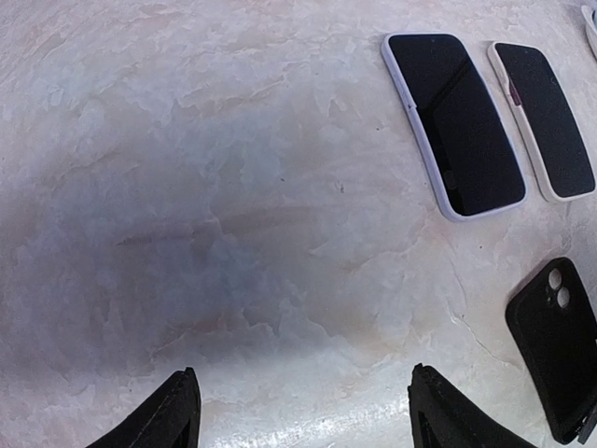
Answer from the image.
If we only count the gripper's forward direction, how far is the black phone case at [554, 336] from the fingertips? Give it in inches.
2.6
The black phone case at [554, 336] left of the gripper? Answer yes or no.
No
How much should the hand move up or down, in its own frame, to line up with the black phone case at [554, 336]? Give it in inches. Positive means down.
2.7
